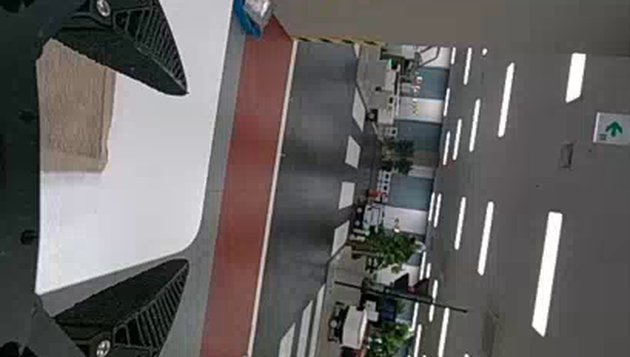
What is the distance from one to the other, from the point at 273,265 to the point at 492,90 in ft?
20.189

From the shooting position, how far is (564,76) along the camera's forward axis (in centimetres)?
368.4

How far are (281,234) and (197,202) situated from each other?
3.048 meters

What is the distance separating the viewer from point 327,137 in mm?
4810

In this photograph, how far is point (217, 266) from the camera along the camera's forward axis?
227.4 cm

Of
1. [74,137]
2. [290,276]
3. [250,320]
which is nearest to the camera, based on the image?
[74,137]

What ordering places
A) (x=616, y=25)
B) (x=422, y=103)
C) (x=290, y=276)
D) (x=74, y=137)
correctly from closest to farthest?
(x=74, y=137) → (x=616, y=25) → (x=290, y=276) → (x=422, y=103)

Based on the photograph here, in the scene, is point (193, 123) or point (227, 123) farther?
point (227, 123)

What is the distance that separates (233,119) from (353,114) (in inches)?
186.05

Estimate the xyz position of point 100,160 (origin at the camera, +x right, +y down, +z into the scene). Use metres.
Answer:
(-0.194, -0.016, 0.303)

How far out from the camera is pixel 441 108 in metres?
13.864

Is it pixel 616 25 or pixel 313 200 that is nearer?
pixel 616 25

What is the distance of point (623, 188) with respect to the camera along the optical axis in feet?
8.059

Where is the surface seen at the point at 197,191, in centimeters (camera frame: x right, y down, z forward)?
(-15.8, 1.8, 45.4)

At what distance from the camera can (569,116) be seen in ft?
11.243

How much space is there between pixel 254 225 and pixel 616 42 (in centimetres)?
281.5

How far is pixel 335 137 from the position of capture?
5.356 metres

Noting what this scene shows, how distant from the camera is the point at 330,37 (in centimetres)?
266.7

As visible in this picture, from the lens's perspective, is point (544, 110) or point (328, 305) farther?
point (328, 305)

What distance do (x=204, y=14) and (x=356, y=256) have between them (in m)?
8.756

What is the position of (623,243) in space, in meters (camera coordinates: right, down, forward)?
(2.225, 0.473, 2.374)

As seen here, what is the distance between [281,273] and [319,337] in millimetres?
3364

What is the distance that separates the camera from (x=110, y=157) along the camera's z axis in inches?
12.42
